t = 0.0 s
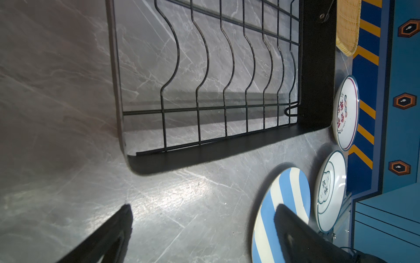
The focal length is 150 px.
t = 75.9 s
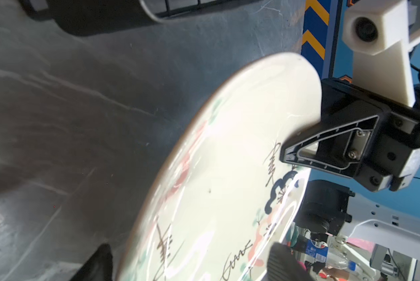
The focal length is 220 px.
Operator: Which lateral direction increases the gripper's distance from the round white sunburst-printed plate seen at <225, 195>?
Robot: Left
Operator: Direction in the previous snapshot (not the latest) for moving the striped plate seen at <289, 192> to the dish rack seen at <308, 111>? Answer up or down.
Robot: Up
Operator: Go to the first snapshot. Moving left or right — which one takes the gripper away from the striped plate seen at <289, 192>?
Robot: Left
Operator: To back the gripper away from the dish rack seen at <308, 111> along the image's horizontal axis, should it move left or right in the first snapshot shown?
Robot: Left
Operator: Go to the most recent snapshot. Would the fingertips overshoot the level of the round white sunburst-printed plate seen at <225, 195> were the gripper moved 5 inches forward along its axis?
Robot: Yes
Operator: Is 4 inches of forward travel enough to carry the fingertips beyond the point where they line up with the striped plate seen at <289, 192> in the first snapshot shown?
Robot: No
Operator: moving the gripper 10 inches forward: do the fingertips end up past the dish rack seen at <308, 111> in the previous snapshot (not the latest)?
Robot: Yes
